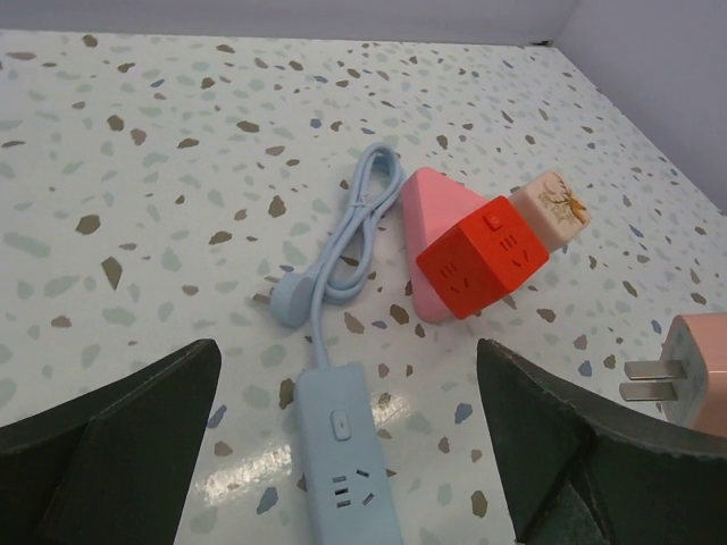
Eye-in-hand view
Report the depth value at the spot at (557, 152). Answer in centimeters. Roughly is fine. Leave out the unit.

57

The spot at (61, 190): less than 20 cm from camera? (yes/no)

no

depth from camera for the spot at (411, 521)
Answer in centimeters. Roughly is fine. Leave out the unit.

27

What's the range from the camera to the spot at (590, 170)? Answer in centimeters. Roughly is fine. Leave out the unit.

58

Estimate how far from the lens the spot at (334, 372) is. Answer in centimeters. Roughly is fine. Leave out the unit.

28

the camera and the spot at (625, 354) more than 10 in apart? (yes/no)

yes

